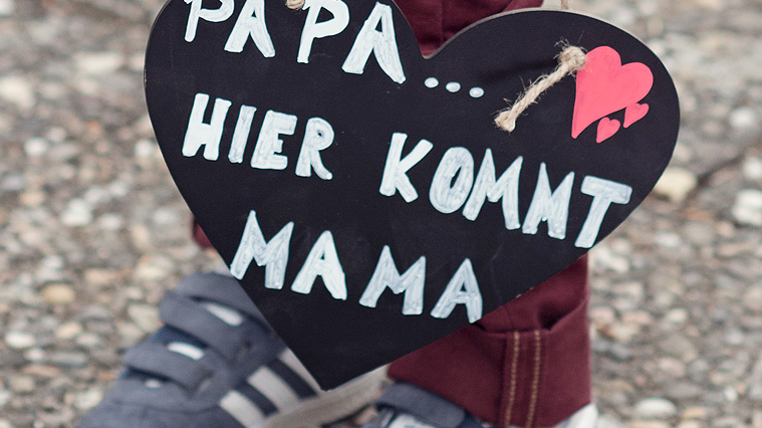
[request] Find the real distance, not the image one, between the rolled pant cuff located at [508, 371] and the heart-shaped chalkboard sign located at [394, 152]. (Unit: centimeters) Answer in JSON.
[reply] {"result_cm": 15.2}
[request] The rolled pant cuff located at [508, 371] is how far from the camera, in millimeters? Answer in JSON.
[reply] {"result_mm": 1133}
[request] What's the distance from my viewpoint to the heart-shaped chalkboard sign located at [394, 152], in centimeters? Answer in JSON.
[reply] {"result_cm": 104.5}
